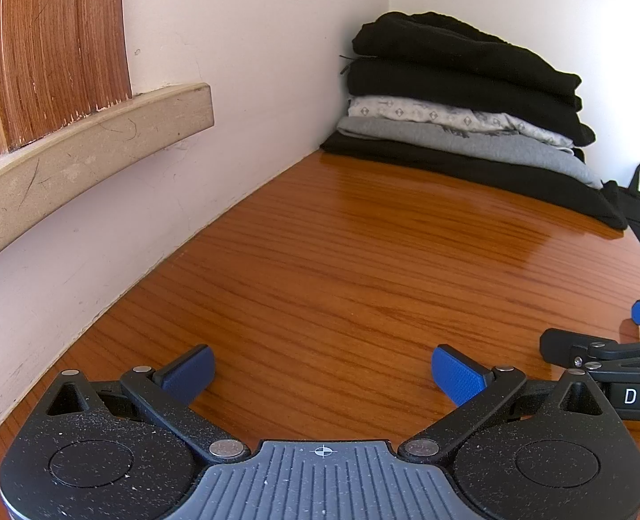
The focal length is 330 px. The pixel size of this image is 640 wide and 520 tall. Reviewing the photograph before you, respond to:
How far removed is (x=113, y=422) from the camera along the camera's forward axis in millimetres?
62

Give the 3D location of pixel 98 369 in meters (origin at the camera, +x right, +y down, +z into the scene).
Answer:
(-0.167, 0.081, 0.201)

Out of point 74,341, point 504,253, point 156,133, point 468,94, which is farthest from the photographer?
point 468,94

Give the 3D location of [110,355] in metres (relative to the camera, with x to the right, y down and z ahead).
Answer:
(-0.161, 0.071, 0.212)

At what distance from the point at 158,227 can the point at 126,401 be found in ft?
0.756

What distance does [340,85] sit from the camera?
487 millimetres

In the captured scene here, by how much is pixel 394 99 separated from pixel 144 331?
46.1 cm

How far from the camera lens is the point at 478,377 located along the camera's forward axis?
0.327 feet

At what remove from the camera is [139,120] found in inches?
6.75

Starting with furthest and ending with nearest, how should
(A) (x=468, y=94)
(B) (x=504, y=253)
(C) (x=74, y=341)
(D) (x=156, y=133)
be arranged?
1. (A) (x=468, y=94)
2. (B) (x=504, y=253)
3. (C) (x=74, y=341)
4. (D) (x=156, y=133)

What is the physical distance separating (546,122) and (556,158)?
0.065 meters

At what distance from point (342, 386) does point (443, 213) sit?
0.223m

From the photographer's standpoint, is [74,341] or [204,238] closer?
[74,341]

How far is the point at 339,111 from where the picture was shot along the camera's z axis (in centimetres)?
50.9

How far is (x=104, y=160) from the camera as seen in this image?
0.523 ft

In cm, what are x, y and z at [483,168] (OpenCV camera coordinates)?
(21.3, -12.2, 39.1)

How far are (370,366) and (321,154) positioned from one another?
0.350 meters

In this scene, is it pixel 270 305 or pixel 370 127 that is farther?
pixel 370 127

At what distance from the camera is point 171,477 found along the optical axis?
4.9cm

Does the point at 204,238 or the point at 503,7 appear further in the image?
the point at 503,7

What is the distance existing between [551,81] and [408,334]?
1.317 feet

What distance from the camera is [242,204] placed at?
36.9 cm

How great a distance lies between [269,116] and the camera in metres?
0.370
